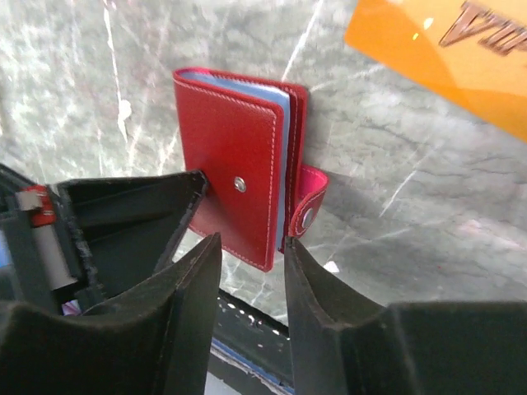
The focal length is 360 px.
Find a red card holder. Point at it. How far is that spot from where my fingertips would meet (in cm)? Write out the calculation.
Where the fingertips would meet: at (250, 240), depth ≈ 14.9 cm
Red card holder: at (232, 121), depth ≈ 17.6 cm
Forward = object depth − fingertip depth = 17.6 − 14.9 = 2.7 cm
Right of the fingertips ≈ -1.0 cm
Down from the fingertips ≈ -5.5 cm
Total distance = √(forward² + right² + down²) = √(2.7² + (-1.0)² + (-5.5)²) = 6.2 cm
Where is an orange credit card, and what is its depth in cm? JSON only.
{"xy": [508, 55], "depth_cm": 12.1}
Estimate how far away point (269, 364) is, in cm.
29.6
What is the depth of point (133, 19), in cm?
20.9
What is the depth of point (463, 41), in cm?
12.7
